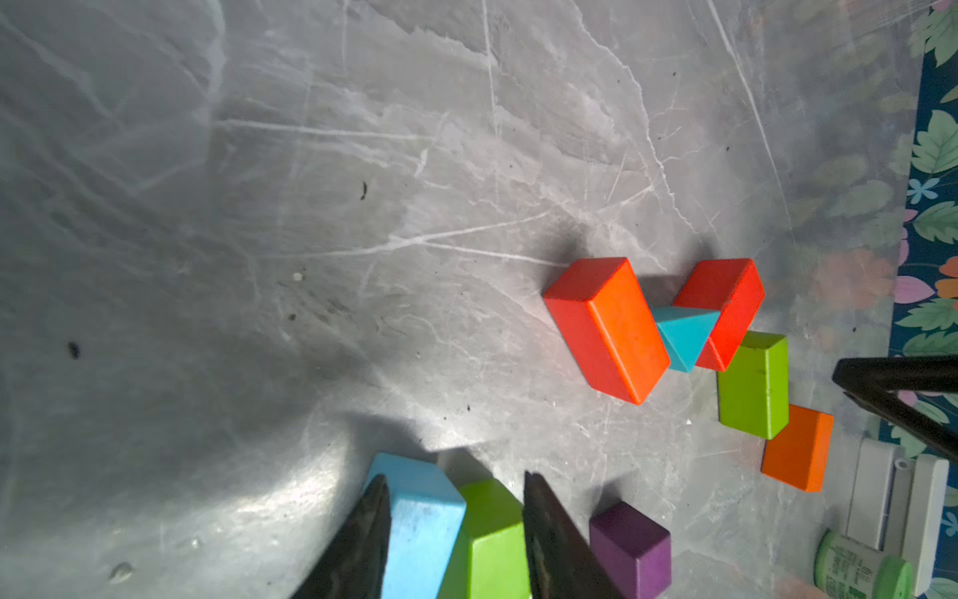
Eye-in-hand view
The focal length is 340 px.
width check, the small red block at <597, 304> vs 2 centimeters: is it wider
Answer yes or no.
yes
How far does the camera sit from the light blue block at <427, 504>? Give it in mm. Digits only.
103
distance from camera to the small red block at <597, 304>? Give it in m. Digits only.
0.139
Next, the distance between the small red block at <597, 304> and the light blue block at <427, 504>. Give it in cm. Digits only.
9.4
